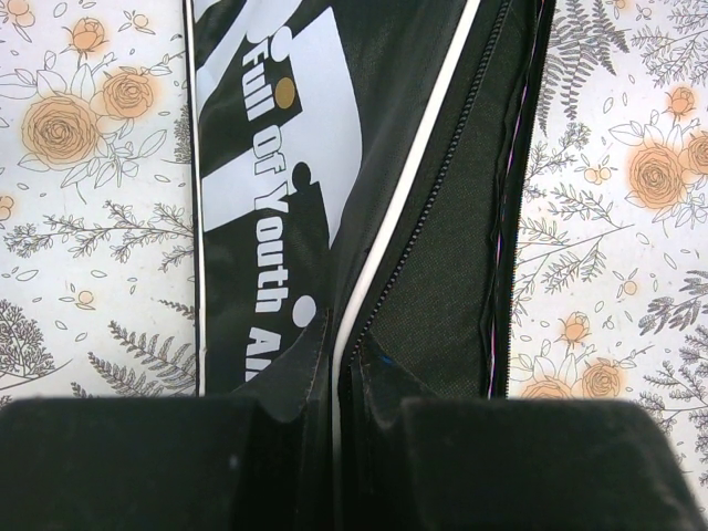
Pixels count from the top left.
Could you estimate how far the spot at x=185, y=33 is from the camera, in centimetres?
Approximately 24.7cm.

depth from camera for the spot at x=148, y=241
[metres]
About 0.240m.

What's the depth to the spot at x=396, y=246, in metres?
Maybe 0.115m.

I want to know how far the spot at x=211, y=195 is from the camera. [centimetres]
The camera is 22.0cm from the spot at x=211, y=195.

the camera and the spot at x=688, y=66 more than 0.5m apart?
nope

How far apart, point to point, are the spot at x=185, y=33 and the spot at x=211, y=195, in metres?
I'd say 0.105m.

